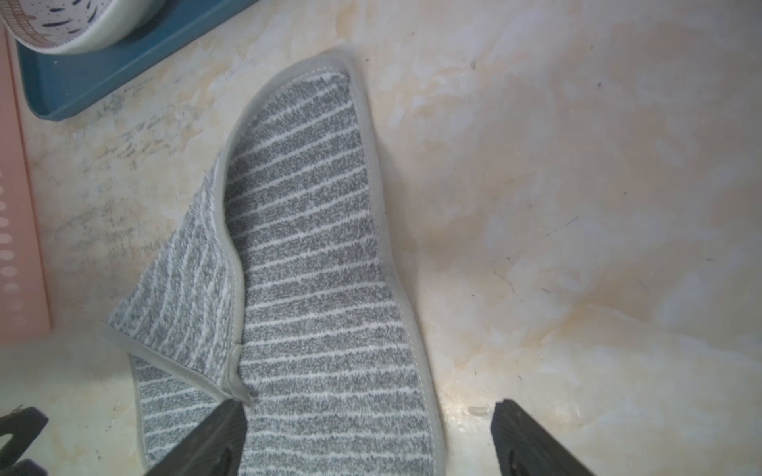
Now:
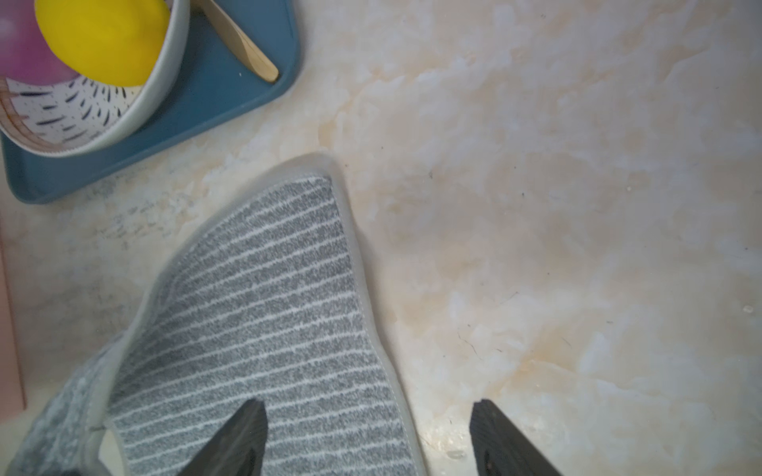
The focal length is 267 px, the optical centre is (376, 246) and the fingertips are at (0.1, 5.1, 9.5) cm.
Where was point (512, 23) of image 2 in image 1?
out of view
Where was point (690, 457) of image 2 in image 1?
out of view
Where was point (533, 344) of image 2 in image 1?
[593, 285]
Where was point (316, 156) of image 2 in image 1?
[333, 51]
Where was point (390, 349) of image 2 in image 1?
[407, 283]
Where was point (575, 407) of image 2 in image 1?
[643, 367]
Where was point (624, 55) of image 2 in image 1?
out of view
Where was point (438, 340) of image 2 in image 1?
[467, 274]
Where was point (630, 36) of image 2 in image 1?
out of view
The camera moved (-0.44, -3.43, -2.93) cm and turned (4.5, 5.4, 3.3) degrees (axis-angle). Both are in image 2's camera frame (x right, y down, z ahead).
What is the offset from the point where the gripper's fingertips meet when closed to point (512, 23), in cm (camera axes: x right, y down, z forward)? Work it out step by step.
In image 1: out of view, so can't triangulate
Depth by eye ~ 17.0 cm
Right of the camera ~ 8.7 cm
Down from the camera ~ -13.3 cm
From the fingertips = (right, down, depth) - fingertips = (8.7, -13.3, 17.0) - (0.1, 5.1, 9.5) = (8.6, -18.4, 7.5) cm
Would the fingertips close on that exact spot? no
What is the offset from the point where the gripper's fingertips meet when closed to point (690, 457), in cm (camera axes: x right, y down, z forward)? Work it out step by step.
In image 1: out of view, so can't triangulate
Depth by eye ~ 14.4 cm
Right of the camera ~ 17.0 cm
Down from the camera ~ 10.6 cm
From the fingertips = (right, down, depth) - fingertips = (17.0, 10.6, 14.4) - (0.1, 5.1, 9.5) = (16.9, 5.5, 4.9) cm
Would the fingertips close on that exact spot? no
